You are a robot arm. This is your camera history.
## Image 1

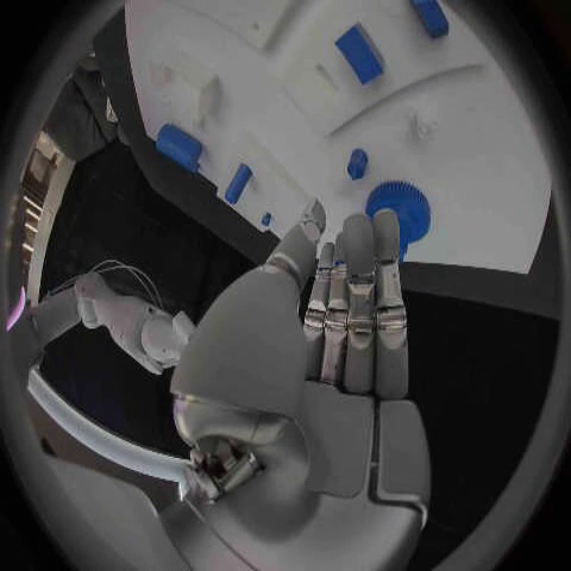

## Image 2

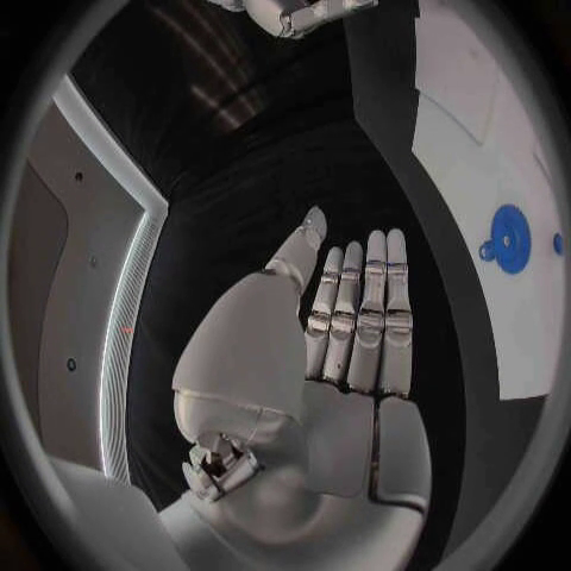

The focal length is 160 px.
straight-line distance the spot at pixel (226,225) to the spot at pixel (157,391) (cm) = 96.8
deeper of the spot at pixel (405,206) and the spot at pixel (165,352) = spot at pixel (165,352)
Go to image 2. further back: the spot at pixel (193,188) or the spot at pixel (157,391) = spot at pixel (193,188)
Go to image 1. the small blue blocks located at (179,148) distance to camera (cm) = 15.0
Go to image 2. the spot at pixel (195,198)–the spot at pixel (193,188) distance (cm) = 18.7
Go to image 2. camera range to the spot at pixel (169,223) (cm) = 128.6
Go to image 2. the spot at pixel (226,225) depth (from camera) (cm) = 94.3
